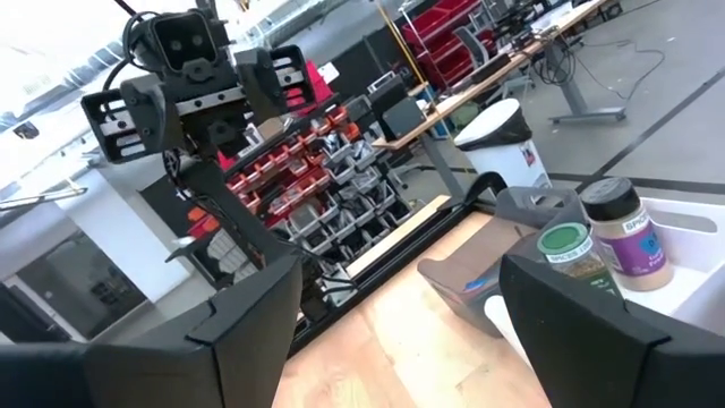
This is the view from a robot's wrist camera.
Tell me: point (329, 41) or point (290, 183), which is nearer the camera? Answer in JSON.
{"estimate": "point (290, 183)"}
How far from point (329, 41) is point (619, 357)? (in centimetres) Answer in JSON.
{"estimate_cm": 497}
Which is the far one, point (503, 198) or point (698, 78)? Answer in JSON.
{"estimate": "point (698, 78)"}
